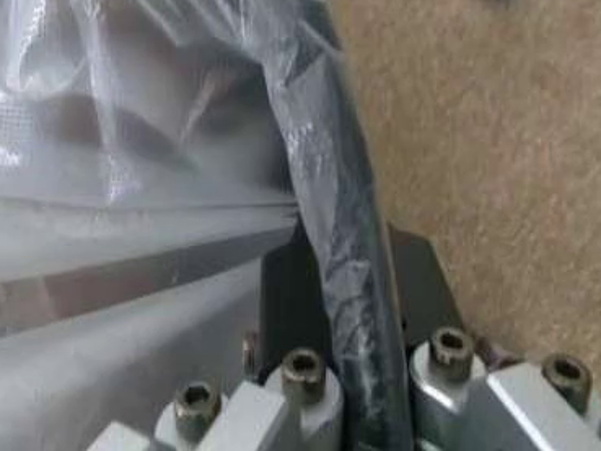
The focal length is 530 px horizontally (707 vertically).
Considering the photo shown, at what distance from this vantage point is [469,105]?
41.0cm

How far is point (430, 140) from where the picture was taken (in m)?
0.421

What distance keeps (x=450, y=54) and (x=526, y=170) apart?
0.306 feet

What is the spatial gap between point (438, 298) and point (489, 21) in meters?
0.351

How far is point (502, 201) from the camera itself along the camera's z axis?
15.21 inches

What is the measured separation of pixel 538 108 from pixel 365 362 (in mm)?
342

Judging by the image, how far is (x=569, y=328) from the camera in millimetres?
350

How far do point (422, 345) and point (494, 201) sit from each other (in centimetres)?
31.7

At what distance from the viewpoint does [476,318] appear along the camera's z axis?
1.249ft

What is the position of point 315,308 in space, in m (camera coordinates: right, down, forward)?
(0.003, 0.012, 0.103)

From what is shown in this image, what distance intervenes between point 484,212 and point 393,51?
13.1 cm

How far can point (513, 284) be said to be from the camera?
37.3 centimetres

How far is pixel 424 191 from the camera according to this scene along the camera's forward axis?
41.7 centimetres

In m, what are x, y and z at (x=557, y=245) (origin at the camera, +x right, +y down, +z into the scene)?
(0.172, 0.010, 0.362)

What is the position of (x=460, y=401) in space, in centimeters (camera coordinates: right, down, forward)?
(2.6, 2.2, 8.8)

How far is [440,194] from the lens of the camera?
0.410 meters

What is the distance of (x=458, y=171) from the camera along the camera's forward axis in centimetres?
40.6

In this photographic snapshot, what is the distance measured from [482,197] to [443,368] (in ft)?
1.059
